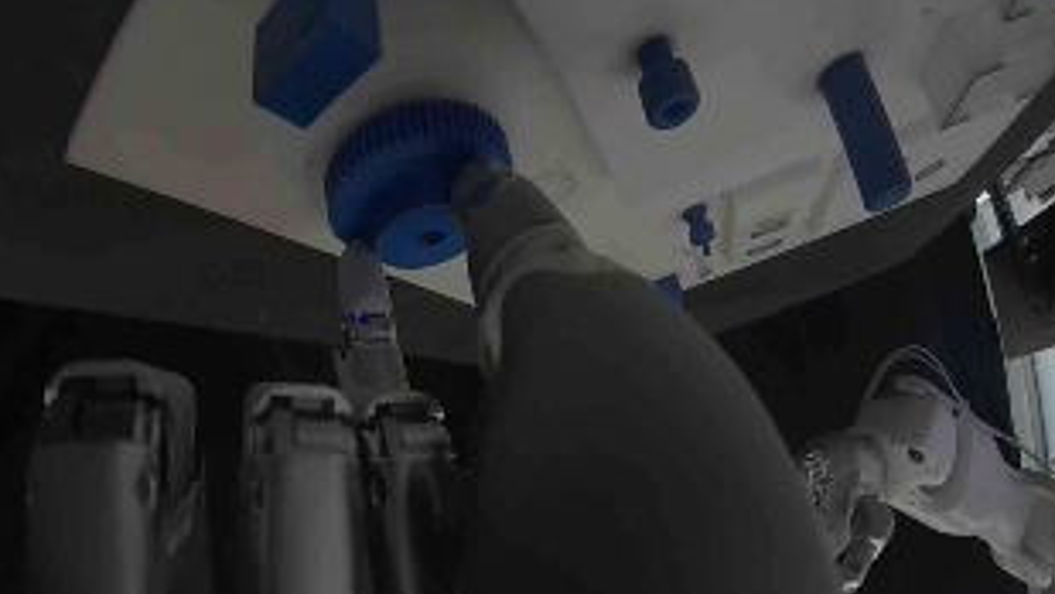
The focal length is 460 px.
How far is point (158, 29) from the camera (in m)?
0.08
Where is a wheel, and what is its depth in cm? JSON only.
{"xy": [421, 172], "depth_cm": 13.0}
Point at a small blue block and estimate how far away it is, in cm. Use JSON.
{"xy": [315, 25], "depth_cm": 6.2}
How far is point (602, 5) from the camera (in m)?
0.08
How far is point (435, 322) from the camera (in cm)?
30.9
